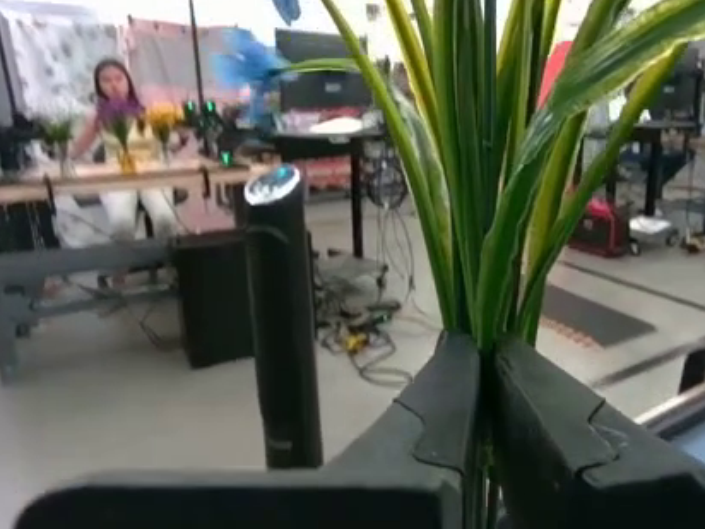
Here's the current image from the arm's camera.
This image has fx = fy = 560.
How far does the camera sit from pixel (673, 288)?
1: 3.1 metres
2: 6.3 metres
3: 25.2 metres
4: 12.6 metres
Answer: 1
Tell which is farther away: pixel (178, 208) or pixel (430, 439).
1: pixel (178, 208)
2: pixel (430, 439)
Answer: 1
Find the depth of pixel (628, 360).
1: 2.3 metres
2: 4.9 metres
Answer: 1
